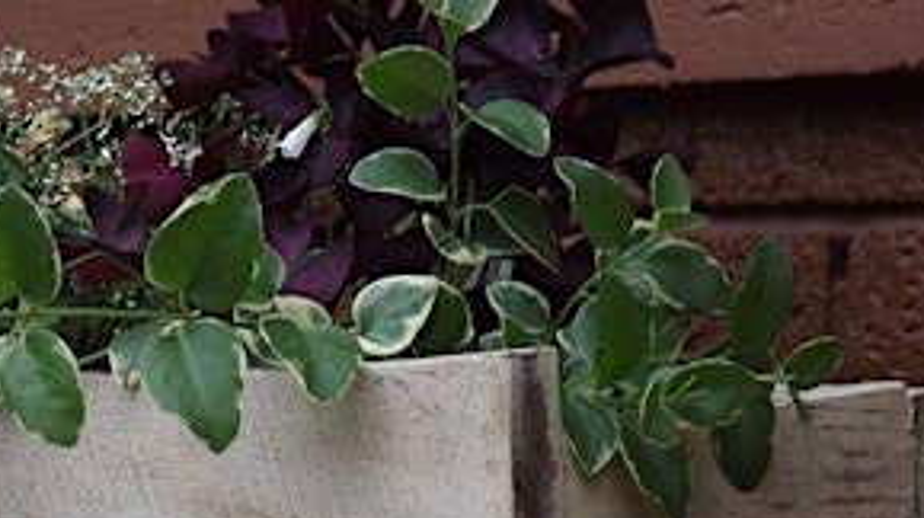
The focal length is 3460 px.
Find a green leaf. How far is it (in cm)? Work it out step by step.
Location: (209, 244)
Endpoints: (180, 292), (247, 177)
Size in the image = sqrt((247 - 180)**2 + (292 - 177)**2) = 133 px
True size ~ 4.8 cm
Depth = focal length * true size / size in the image = 3460 * 4.8 / 133 = 124.9 cm
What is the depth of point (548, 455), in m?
1.171
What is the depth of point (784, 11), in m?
1.572
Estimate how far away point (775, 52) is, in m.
1.574
